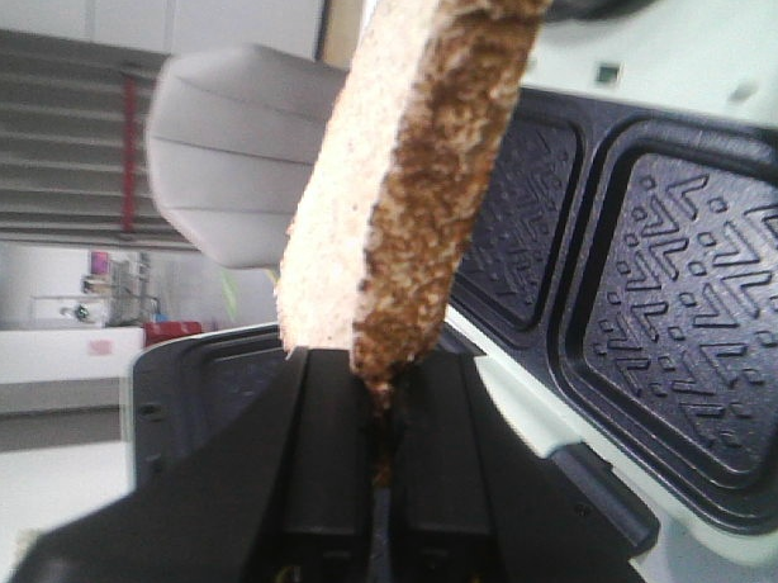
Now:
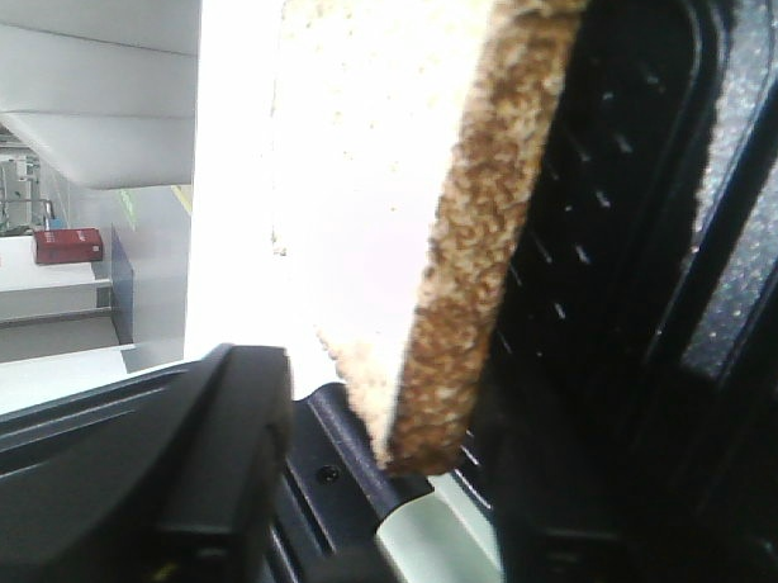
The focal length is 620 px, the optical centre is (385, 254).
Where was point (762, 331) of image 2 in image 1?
[599, 238]
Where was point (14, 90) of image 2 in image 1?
[177, 192]
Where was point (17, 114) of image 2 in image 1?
[177, 210]
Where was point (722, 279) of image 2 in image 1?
[588, 223]
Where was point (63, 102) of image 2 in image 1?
[213, 201]
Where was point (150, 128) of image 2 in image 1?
[276, 222]
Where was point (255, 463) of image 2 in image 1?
on the gripper
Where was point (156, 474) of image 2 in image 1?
on the gripper
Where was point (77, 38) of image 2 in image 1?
[228, 153]
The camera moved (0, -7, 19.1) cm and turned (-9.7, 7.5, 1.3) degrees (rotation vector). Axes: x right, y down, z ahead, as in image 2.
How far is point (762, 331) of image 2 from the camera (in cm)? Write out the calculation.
Match in image 1: (599, 238)
Lens distortion: small
Without the rotation = (599, 238) rotated by (9.7, -7.5, -1.3) degrees = (513, 130)
Parallax in x = 513 − 762 = -249 px
Pixels from centre = 513 − 385 = 128 px
Depth = (focal length × move right − pixels from centre × move ahead) ÷ parallax = (620 × 0 − 128 × 19.1) ÷ (-249) = (0 − 2444.8) ÷ (-249) = -2444.8 ÷ (-249) = 9.8 cm
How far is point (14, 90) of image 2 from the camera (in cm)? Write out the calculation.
Match in image 1: (177, 192)
Lens distortion: small
Without the rotation = (177, 192) rotated by (9.7, -7.5, -1.3) degrees = (70, 82)
Parallax in x = 70 − 14 = 56 px
Pixels from centre = 70 − 385 = -315 px
Depth = (focal length × move right − pixels from centre × move ahead) ÷ parallax = (620 × 0 − (-315) × 19.1) ÷ 56 = (0 − (-6016.5)) ÷ 56 = 6016.5 ÷ 56 = 107.4 cm
